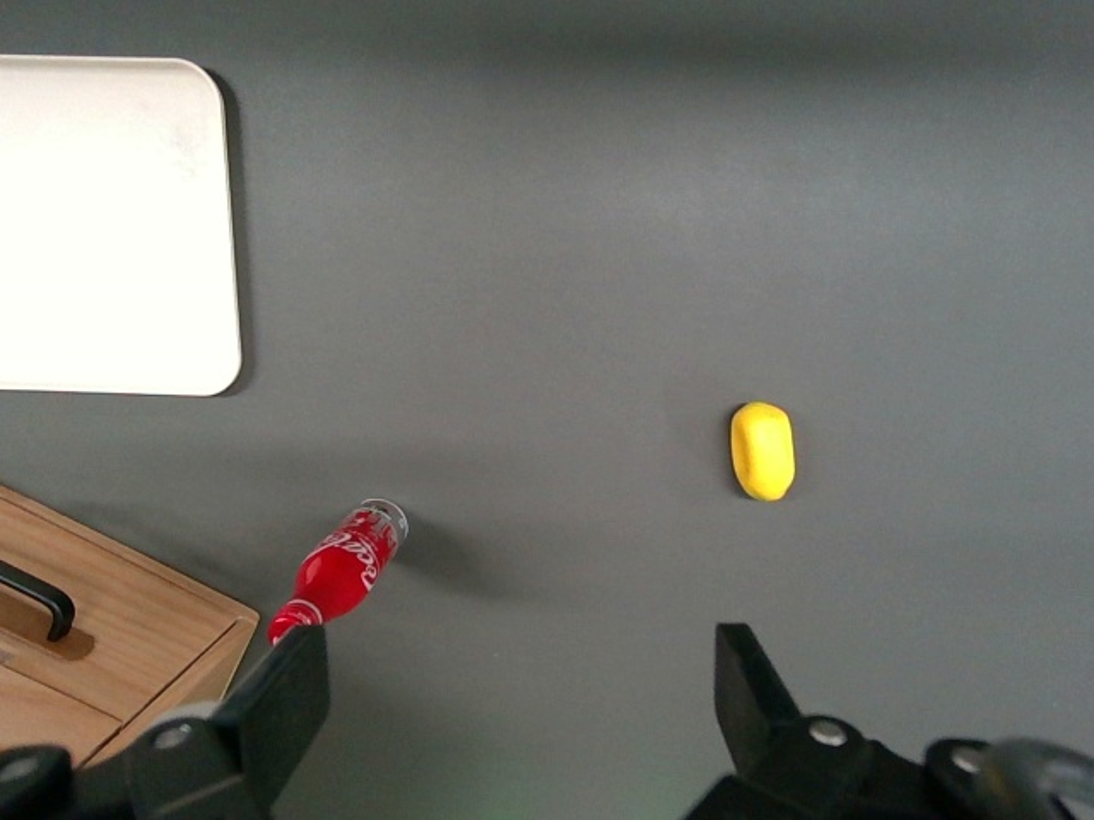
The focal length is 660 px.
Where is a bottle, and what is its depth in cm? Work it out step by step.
Pixel: (335, 576)
Endpoints: (310, 553), (361, 599)
Size in pixels = sqrt((361 - 310)^2 + (599 - 553)^2) = 69 px
Real size: about 5.0 cm
Depth = focal length * real size / size in pixels = 660 * 5.0 / 69 = 47.8 cm
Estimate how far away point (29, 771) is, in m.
0.09
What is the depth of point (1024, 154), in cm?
51.7
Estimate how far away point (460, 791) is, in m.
0.65
